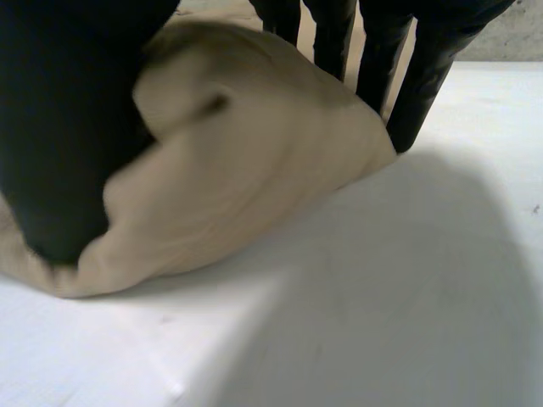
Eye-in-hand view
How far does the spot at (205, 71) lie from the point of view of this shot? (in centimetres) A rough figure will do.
Approximately 8 centimetres
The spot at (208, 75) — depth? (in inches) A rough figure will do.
Approximately 3 inches
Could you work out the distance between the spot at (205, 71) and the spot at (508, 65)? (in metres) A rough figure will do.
Approximately 0.57 metres
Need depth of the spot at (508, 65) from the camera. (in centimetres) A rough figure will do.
Approximately 48 centimetres
